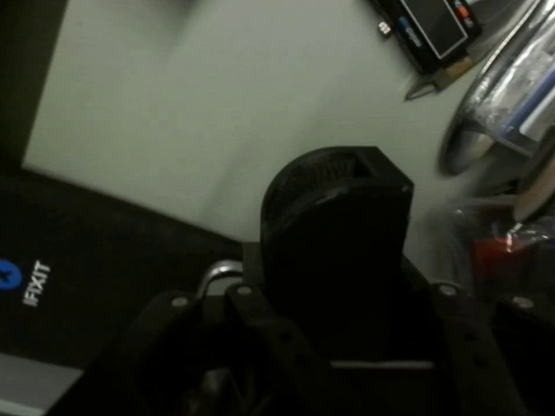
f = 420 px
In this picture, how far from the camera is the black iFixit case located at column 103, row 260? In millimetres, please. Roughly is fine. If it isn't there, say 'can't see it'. about 242 mm
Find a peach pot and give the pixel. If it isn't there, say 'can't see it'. can't see it
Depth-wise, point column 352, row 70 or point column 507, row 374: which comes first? point column 507, row 374
